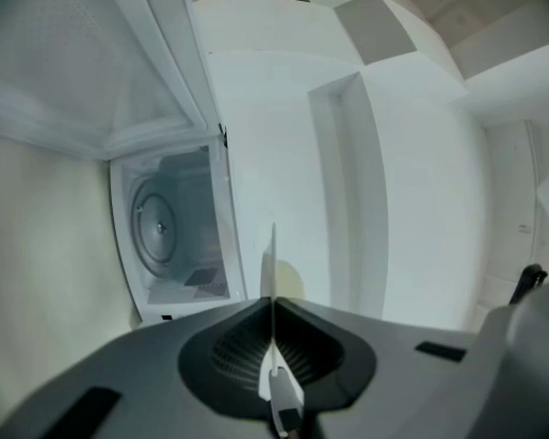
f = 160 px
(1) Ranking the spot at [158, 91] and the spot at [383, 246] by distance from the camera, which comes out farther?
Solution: spot at [383, 246]
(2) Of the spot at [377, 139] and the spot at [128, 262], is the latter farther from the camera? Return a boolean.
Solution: False
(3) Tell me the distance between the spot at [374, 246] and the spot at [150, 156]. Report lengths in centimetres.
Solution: 70.1
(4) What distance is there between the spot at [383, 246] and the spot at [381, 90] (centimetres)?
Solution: 57.9
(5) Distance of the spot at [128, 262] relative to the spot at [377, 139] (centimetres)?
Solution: 74.1
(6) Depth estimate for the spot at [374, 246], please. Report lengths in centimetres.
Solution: 54.0
